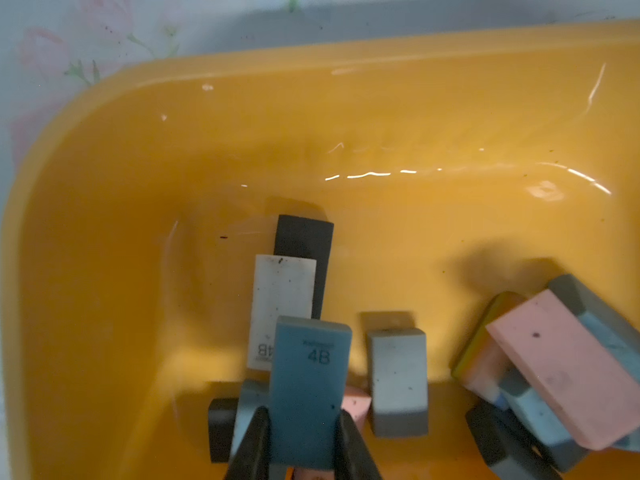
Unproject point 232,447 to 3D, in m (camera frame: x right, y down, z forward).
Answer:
(-0.036, 0.080, 0.105)

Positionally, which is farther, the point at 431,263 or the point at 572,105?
the point at 431,263

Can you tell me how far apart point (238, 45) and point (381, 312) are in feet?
0.454

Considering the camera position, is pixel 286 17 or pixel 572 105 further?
pixel 286 17

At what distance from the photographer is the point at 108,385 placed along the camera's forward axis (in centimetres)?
8.9

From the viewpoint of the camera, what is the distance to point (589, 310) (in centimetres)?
11.5

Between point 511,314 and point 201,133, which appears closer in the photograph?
point 201,133

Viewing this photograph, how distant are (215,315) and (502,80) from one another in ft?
0.443

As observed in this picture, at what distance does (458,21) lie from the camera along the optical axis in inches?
5.50

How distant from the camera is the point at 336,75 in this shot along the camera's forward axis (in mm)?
78

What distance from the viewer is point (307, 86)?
80mm

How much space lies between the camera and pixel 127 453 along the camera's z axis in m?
0.093

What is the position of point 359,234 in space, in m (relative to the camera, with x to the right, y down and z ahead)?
(0.017, -0.002, 0.128)

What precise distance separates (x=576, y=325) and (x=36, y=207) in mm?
177

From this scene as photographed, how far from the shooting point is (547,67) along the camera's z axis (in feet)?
0.284

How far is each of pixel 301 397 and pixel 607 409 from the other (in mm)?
104

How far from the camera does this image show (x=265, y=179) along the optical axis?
4.71 inches
